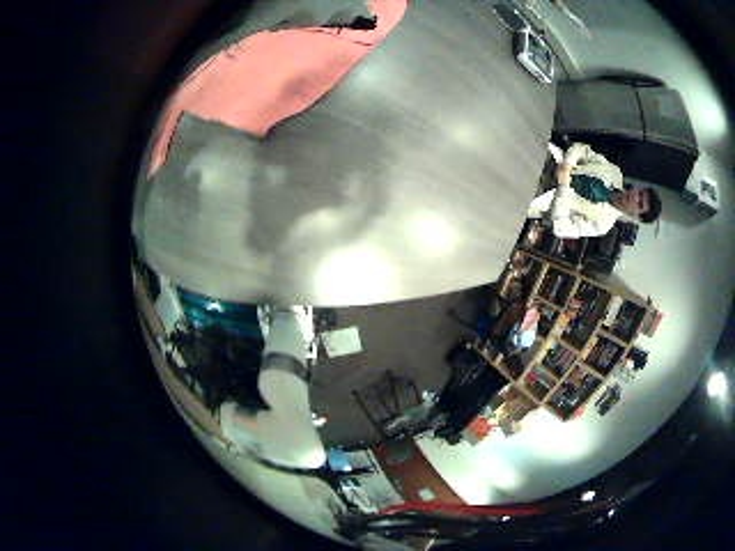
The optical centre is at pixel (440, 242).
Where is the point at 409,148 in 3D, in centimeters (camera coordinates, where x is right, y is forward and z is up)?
(-5.3, 26.9, 16.2)

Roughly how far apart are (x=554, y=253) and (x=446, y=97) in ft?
6.334

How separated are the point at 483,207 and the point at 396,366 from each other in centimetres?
182.6

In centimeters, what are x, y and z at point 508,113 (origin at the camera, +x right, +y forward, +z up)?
(17.4, 35.9, 33.2)

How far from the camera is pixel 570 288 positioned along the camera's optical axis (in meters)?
1.592

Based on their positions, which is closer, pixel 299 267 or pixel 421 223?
pixel 299 267

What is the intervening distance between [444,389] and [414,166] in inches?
123.56

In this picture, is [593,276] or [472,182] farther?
[593,276]

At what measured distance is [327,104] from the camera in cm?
17.7

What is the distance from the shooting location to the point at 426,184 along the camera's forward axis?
0.307 m

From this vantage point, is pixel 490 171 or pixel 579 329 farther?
pixel 579 329

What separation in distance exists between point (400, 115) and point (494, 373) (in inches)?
102.51

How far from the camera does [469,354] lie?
5.766 feet

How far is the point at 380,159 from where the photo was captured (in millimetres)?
251

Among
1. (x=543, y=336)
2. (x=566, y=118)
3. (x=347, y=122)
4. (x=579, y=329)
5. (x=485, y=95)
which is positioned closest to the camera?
(x=347, y=122)

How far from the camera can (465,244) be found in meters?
0.406

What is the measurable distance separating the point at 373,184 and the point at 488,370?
2.532m

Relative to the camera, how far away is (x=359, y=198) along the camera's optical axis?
0.253m

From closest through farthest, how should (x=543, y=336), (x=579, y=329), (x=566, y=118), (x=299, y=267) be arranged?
(x=299, y=267), (x=566, y=118), (x=579, y=329), (x=543, y=336)

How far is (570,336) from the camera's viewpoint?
1.424 m

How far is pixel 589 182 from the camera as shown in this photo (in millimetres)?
769

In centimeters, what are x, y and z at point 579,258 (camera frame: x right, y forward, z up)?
(133.3, 137.0, -15.0)

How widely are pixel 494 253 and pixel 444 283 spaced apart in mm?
177
